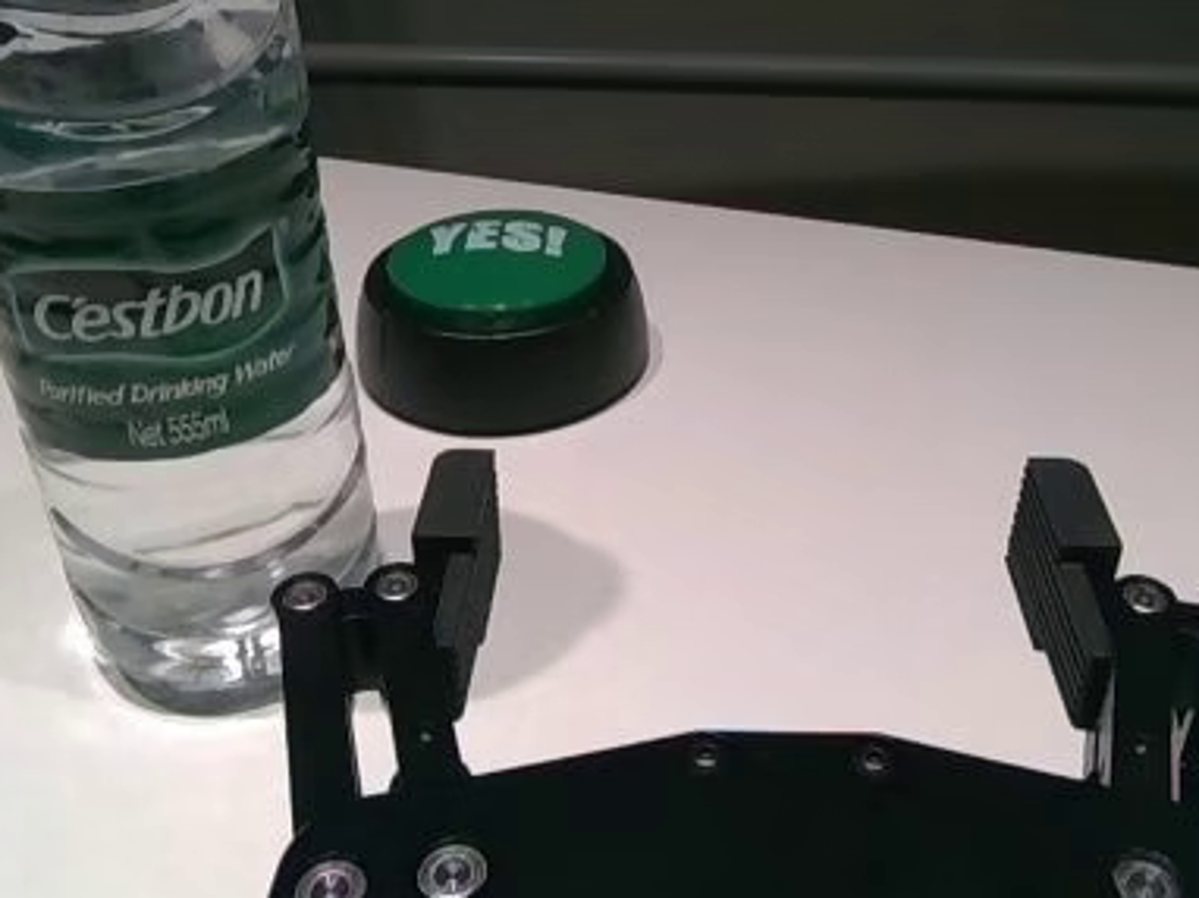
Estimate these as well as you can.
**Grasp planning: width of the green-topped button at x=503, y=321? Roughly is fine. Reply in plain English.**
Around 8 centimeters, I'd say.

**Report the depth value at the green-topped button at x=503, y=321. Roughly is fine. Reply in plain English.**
About 34 centimeters from the camera.

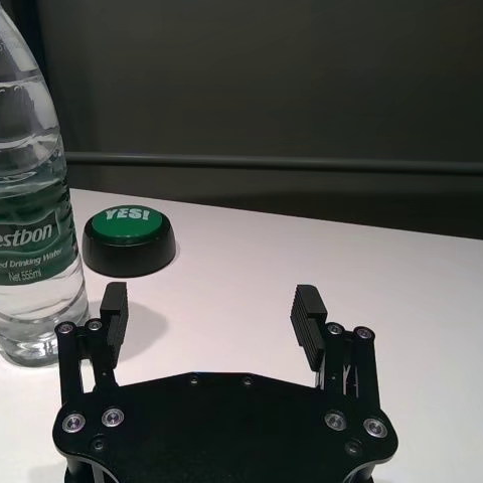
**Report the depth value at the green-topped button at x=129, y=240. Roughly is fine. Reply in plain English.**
About 34 centimeters from the camera.

